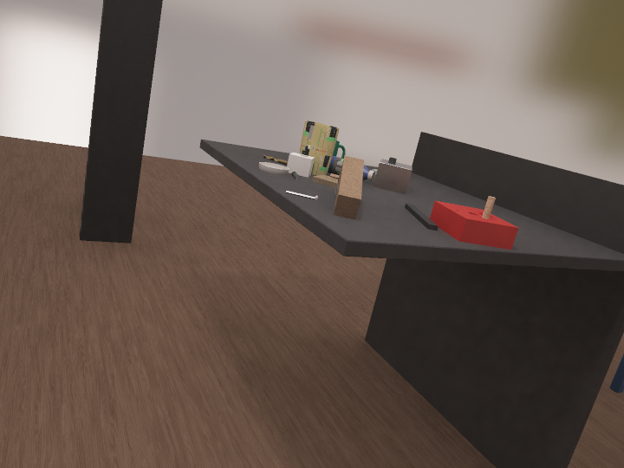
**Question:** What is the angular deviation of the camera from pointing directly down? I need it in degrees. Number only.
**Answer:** 75

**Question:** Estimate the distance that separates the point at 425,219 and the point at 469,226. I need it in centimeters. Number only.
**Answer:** 12

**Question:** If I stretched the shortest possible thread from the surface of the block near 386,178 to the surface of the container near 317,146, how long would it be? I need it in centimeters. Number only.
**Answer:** 14

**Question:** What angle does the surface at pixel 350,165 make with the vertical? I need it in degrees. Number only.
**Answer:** 73

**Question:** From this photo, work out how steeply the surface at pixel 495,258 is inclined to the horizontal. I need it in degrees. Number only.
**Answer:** 90

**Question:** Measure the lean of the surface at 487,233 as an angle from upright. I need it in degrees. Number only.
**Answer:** 0

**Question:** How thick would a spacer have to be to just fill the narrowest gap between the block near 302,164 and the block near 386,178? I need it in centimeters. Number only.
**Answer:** 19

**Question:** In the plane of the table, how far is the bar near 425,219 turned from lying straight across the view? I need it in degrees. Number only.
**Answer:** 86

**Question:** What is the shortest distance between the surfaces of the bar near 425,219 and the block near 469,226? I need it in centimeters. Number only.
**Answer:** 1

